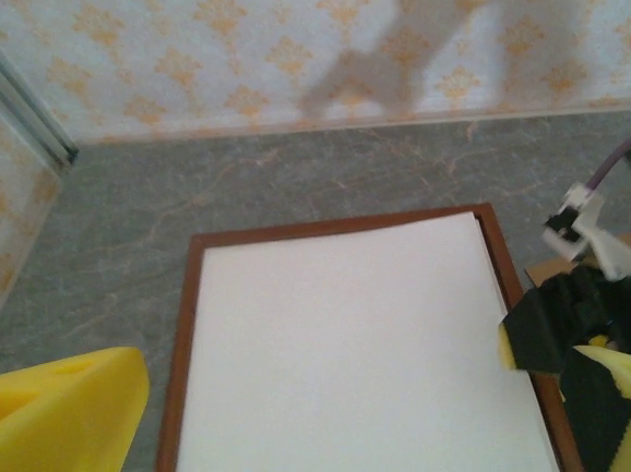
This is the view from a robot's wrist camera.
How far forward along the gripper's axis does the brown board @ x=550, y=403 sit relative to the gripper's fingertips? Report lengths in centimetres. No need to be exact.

18 centimetres

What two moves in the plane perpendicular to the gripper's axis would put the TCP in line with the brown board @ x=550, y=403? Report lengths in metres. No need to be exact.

right 0.17 metres / down 0.23 metres

